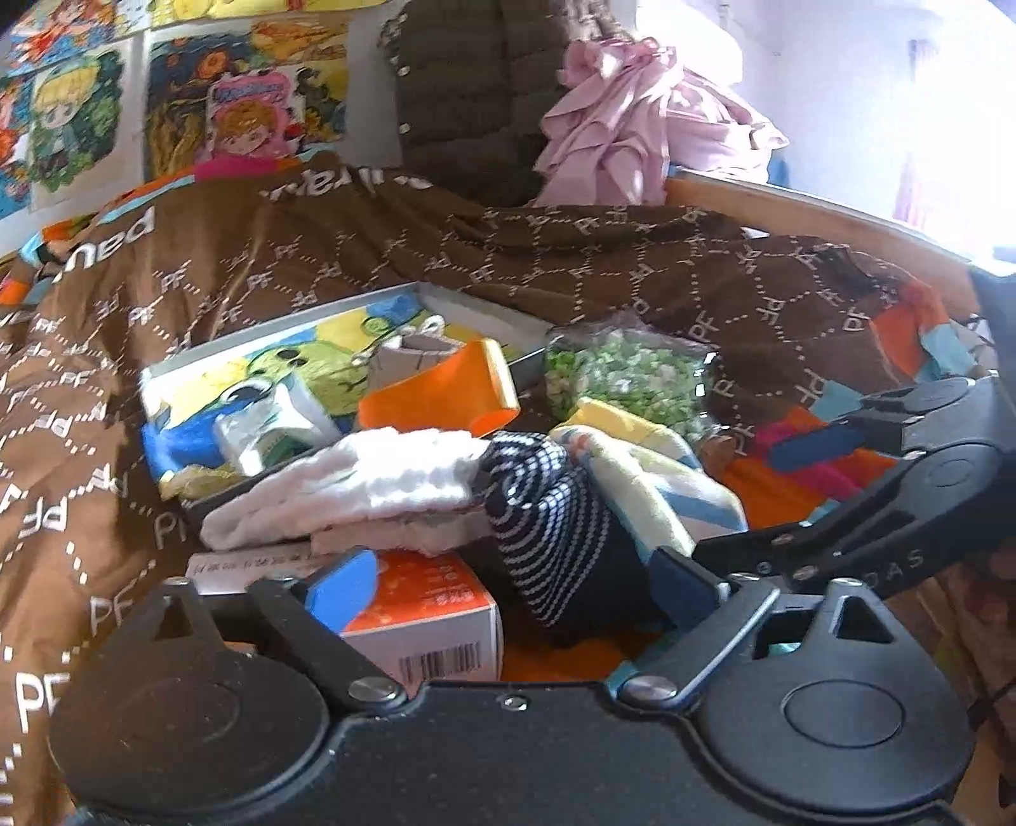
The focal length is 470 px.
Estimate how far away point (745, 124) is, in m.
0.691
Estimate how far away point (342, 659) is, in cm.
6.6
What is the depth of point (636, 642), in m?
0.192
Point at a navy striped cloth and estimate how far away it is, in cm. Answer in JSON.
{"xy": [552, 508], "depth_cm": 17.8}
